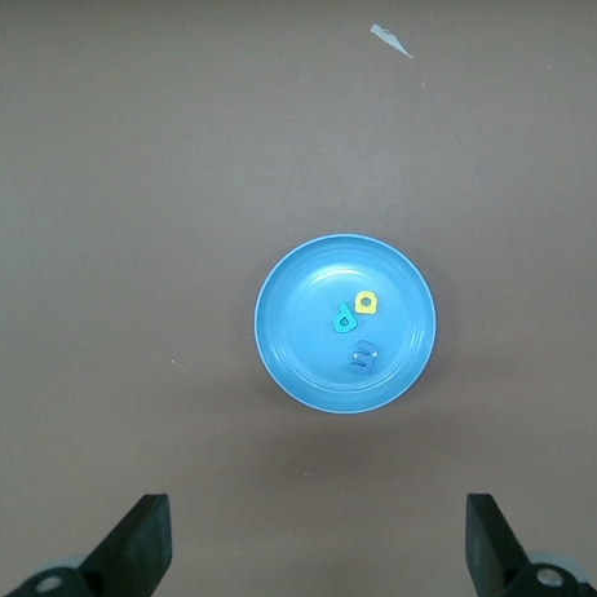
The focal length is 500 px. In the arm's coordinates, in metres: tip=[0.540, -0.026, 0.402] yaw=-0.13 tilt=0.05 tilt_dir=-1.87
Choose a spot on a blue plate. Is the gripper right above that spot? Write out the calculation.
Blue plate: at (345, 317)
Spot straight below the gripper: (345, 321)
Error right in the image ≈ 0.000 m
Error up in the image ≈ 0.005 m
Image right, in the arm's axes = (cos(yaw), sin(yaw)) = (cos(-0.13), sin(-0.13)) = (0.992, -0.130)
Image up, in the arm's axes = (-sin(yaw), cos(yaw)) = (0.130, 0.992)
Move = error right × image right + error up × image up = 0.000 × (0.992, -0.130) + 0.005 × (0.130, 0.992) = (0.001, 0.005) m
Target = tip + move = (0.540, -0.026) + (0.001, 0.005) = (0.541, -0.021) m
Length of the move = √(0.001² + 0.005²) = 0.005 m
Lined up (within 0.02 m)? 0.005 < 0.02, so yes
